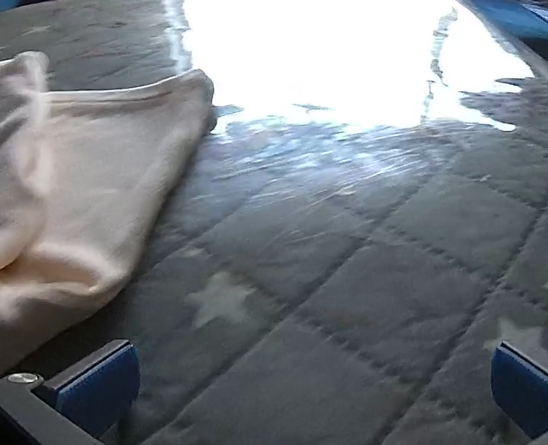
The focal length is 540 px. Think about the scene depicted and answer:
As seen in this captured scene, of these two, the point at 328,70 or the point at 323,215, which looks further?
the point at 328,70

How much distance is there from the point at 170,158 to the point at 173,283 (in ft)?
0.228

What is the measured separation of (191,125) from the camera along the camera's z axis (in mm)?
266

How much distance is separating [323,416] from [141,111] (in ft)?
0.655

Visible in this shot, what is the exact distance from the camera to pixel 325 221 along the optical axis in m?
0.227

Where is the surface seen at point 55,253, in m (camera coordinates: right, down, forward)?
(-0.081, 0.011, 0.191)

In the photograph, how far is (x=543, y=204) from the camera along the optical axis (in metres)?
0.230

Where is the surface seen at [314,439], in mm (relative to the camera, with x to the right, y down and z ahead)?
(11, 64, 150)

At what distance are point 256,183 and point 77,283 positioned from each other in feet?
0.326

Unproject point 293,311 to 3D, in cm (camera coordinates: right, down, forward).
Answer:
(0.7, 3.1, 19.0)

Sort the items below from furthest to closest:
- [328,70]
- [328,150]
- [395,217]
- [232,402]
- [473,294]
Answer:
[328,70] → [328,150] → [395,217] → [473,294] → [232,402]

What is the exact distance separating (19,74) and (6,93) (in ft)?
0.060

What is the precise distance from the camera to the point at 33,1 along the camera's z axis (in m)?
1.372

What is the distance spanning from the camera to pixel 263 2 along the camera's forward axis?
466 mm

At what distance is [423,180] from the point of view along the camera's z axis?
0.814ft

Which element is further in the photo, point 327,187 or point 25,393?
point 327,187

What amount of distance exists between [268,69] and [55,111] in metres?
0.139

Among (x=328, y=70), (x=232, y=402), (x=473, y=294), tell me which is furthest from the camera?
(x=328, y=70)

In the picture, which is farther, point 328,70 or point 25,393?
point 328,70

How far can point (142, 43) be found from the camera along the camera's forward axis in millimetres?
399

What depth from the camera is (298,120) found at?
0.295m

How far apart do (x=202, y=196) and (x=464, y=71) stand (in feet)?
0.679

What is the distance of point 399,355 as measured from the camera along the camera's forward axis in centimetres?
17.3
